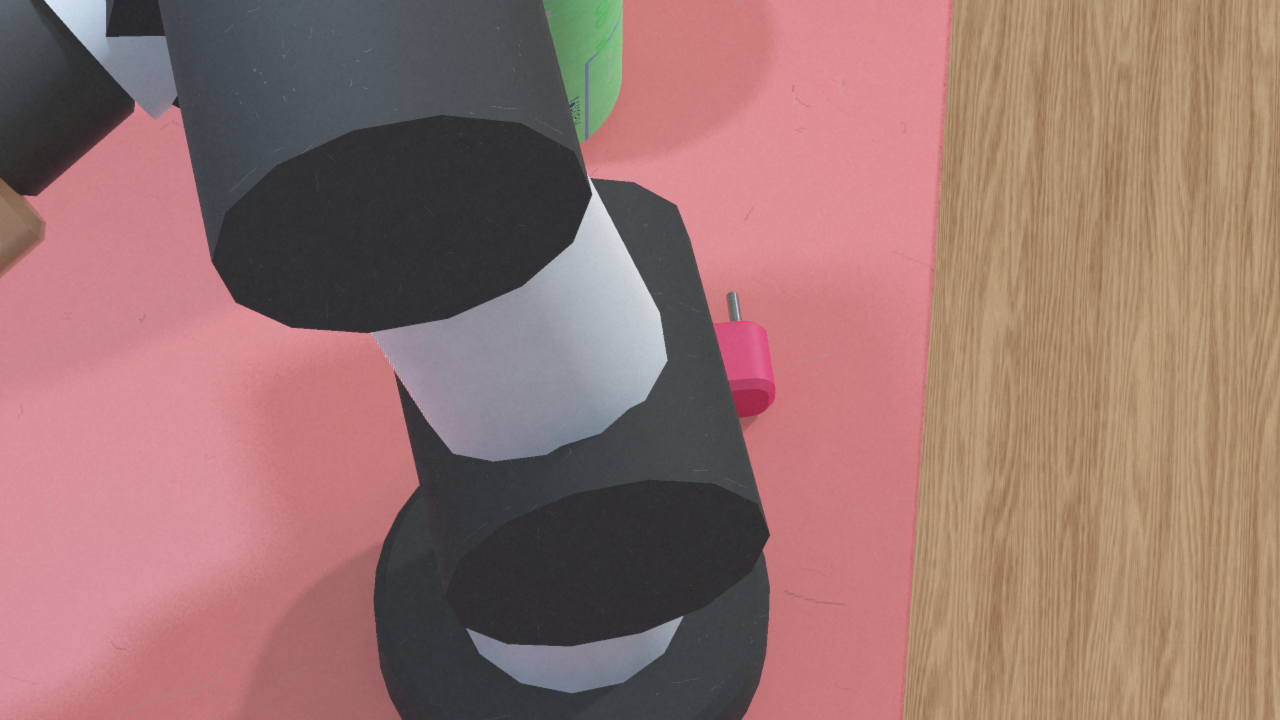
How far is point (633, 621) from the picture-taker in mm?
1375

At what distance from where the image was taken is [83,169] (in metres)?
1.59

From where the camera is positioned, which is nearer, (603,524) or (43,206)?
(603,524)

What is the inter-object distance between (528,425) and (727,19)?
37.7cm

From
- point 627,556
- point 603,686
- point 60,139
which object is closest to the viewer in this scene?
point 60,139

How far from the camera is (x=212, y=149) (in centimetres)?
113.6

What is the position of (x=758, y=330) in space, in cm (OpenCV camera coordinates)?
(4.1, -1.0, 153.3)

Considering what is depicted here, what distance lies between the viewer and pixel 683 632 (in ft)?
4.79

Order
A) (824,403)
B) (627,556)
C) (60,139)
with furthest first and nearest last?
(824,403) > (627,556) > (60,139)

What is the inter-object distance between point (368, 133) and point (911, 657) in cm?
141.9

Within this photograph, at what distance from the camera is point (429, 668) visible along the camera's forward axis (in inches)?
57.13

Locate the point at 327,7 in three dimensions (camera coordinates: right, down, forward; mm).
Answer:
(-80, -91, 1126)

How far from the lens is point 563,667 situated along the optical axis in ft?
4.70

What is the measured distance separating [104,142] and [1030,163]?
3.777 feet

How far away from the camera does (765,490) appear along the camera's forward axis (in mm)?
1527

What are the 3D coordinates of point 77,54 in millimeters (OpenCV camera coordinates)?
(-159, -87, 1242)

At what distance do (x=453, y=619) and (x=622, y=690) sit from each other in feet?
0.20

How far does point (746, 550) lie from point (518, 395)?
0.12 metres

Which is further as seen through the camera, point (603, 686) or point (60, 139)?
point (603, 686)

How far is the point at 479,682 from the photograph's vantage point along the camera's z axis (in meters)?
1.45

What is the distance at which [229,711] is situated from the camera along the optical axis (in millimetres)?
1481

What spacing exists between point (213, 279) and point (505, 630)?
26.1 centimetres
